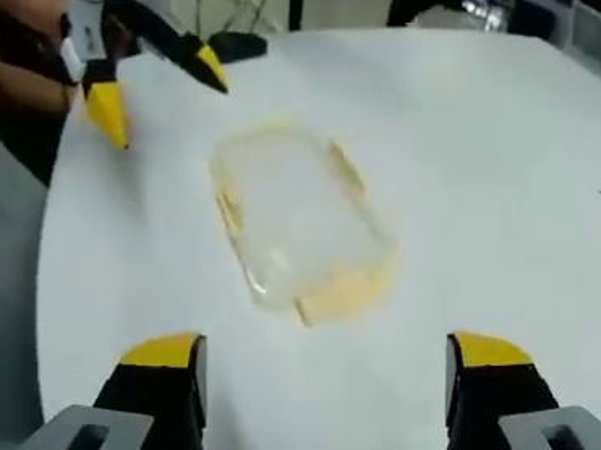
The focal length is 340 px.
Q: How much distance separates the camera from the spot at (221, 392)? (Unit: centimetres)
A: About 18 cm.
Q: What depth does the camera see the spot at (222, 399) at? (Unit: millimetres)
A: Roughly 180 mm.
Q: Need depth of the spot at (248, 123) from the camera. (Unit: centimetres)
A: About 35 cm from the camera.
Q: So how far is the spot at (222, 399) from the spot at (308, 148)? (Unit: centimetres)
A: ~24 cm
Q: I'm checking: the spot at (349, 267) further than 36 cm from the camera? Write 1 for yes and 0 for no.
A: 0
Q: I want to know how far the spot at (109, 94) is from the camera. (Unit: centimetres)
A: The camera is 20 cm from the spot at (109, 94).
